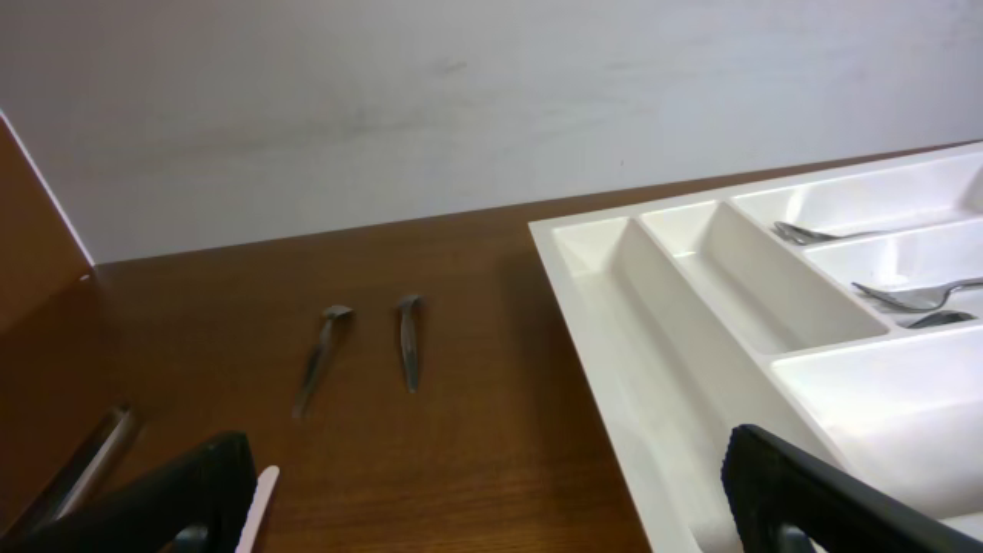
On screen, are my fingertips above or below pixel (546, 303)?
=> The fingertips appear below pixel (546, 303) in the image.
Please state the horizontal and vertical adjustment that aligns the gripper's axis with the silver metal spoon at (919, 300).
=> The in-plane displacement from the gripper axis to the silver metal spoon at (919, 300) amounts to 309 mm right and 100 mm down.
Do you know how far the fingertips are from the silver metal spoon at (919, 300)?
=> The fingertips are 407 mm from the silver metal spoon at (919, 300).
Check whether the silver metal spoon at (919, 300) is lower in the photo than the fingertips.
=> No.
